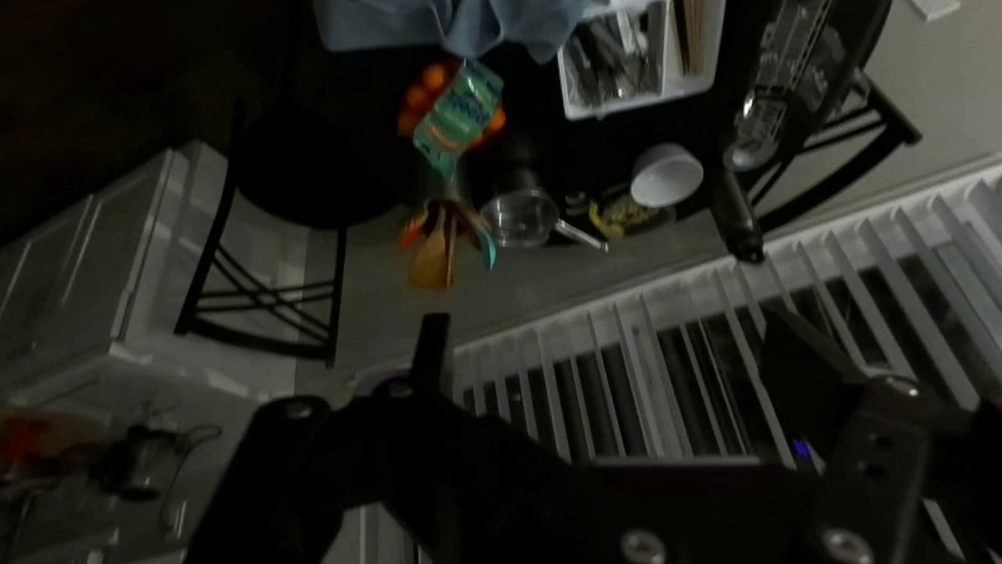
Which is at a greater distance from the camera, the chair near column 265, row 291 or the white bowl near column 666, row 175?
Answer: chair
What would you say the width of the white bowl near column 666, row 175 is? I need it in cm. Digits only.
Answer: 15.5
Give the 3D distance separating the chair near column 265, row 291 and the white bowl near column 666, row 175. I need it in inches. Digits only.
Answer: 52.0
